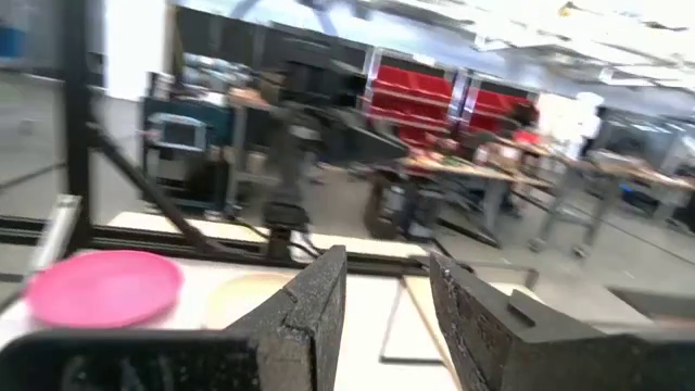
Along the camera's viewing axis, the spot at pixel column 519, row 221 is 400.6 centimetres out.
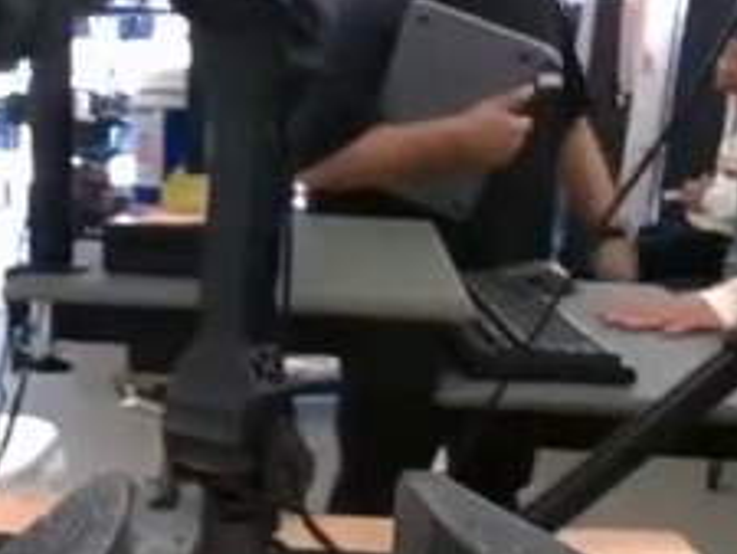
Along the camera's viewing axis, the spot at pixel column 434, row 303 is 109.8 centimetres out.
